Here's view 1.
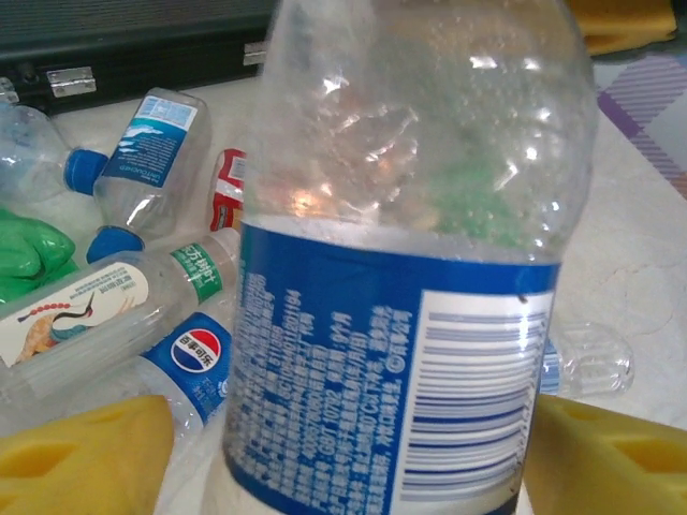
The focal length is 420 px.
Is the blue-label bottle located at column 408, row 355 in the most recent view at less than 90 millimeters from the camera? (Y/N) Y
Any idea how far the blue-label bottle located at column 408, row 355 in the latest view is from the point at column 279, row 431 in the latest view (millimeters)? 24 millimeters
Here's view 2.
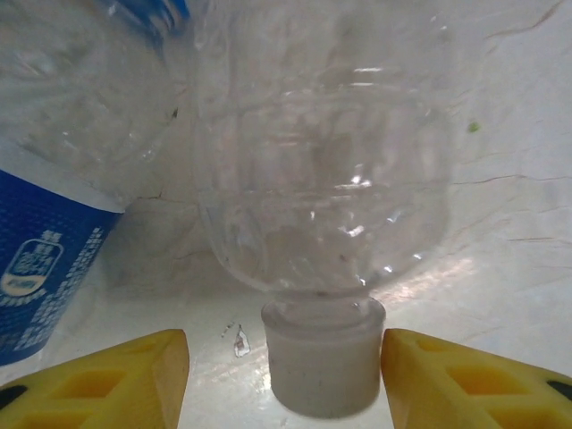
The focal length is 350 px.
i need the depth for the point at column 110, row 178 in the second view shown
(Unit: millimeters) 118 millimeters
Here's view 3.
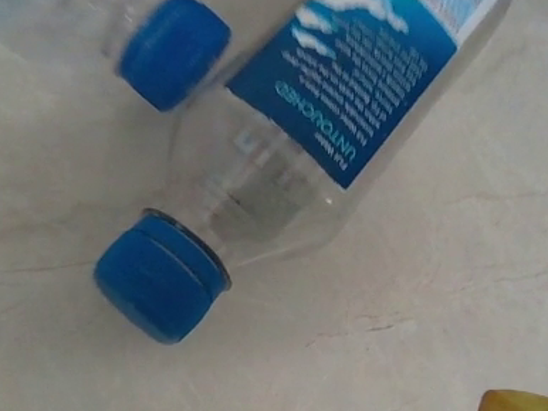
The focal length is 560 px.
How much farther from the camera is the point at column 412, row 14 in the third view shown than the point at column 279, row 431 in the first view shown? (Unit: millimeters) 93 millimeters
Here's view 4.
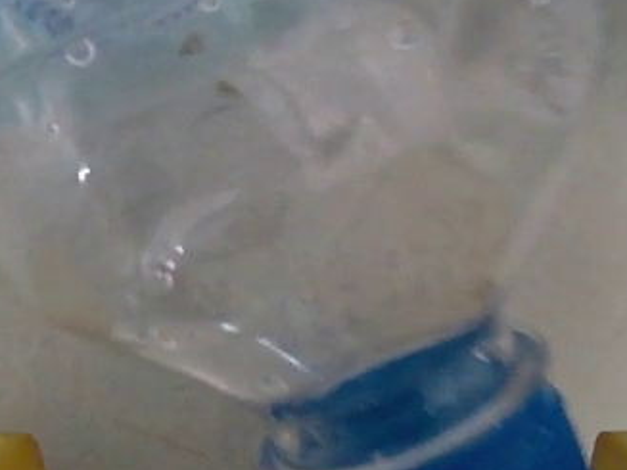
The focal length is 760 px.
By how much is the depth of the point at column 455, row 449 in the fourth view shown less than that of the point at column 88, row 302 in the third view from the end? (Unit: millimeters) 53 millimeters
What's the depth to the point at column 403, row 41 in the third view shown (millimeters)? 156 millimeters
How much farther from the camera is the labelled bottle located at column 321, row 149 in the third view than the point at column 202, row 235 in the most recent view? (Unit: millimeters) 84 millimeters
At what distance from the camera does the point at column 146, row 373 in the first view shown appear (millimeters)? 222 millimeters
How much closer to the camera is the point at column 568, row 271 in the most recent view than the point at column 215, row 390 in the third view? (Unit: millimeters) 51 millimeters
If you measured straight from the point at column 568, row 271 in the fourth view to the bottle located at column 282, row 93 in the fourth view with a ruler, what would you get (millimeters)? 81 millimeters
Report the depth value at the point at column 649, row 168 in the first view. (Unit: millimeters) 565 millimeters
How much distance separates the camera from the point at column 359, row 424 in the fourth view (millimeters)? 70 millimeters
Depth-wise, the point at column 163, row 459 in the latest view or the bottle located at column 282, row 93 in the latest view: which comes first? the bottle located at column 282, row 93 in the latest view
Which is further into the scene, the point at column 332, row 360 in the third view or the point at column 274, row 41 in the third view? the point at column 332, row 360 in the third view
